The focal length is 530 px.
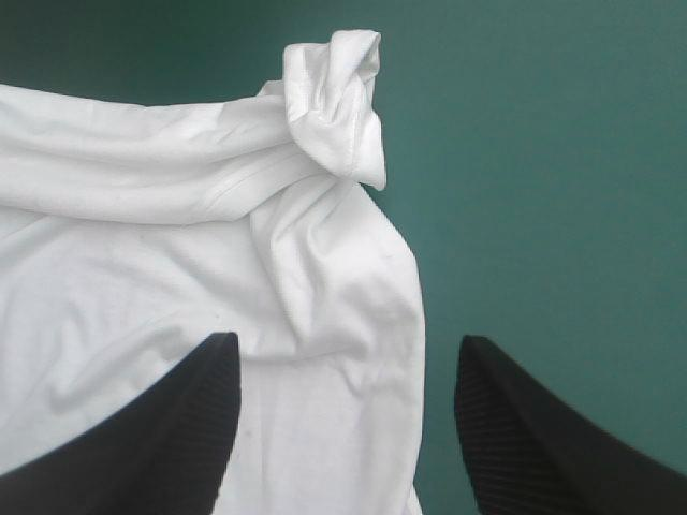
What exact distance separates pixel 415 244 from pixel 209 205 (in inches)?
5.72

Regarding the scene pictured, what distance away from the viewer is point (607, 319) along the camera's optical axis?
340 millimetres

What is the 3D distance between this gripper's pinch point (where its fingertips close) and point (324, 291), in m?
0.233

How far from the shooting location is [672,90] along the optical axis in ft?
1.202

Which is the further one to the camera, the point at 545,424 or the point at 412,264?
the point at 412,264

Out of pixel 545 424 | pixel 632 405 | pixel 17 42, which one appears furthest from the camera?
pixel 17 42

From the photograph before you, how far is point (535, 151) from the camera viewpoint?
14.39 inches

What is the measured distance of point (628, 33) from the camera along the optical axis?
14.88 inches

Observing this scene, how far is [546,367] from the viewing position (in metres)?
0.336

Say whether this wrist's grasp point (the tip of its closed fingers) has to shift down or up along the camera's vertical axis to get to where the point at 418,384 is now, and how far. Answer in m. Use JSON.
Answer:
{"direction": "down", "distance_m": 0.065}

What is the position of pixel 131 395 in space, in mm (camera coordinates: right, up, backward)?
(-138, -107, -349)

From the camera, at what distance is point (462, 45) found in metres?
0.385

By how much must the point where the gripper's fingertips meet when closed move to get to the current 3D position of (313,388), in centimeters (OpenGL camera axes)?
(-1.9, -6.9, -22.0)

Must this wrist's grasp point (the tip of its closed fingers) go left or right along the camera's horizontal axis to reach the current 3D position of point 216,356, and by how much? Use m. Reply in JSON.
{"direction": "left", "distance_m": 0.026}

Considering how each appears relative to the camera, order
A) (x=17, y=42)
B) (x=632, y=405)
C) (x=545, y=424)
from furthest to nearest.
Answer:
(x=17, y=42) → (x=632, y=405) → (x=545, y=424)

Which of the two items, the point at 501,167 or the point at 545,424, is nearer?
the point at 545,424

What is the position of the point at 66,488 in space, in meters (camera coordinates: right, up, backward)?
(-0.033, -0.030, -0.063)

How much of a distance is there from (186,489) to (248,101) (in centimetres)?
32.4

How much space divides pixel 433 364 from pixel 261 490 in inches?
5.16

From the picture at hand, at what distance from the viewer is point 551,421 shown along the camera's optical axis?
0.084 metres

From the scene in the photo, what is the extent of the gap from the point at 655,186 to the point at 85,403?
15.79 inches

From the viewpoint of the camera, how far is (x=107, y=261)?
369 millimetres

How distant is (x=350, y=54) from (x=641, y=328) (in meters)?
0.252

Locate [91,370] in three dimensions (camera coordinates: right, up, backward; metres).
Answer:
(-0.166, -0.092, -0.354)

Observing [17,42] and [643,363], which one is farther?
[17,42]

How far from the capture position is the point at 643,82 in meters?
0.370
